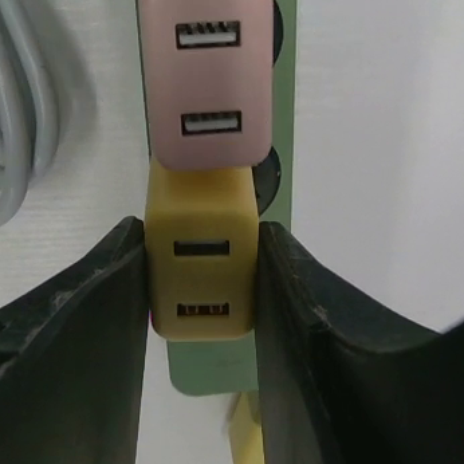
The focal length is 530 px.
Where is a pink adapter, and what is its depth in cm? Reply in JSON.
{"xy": [207, 12], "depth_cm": 9.9}
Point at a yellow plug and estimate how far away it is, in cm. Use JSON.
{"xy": [201, 212], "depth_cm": 11.8}
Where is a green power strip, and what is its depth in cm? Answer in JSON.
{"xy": [204, 368], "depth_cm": 19.4}
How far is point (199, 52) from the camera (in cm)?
10.2
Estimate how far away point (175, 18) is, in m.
0.099
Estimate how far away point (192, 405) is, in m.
0.242
